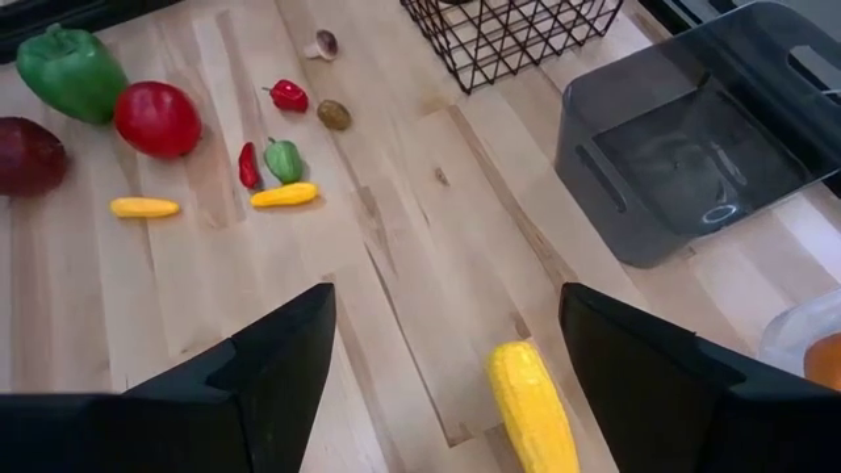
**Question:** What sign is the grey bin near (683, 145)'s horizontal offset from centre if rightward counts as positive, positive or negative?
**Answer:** positive

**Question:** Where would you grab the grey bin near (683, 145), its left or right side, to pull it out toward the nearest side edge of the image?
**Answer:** right

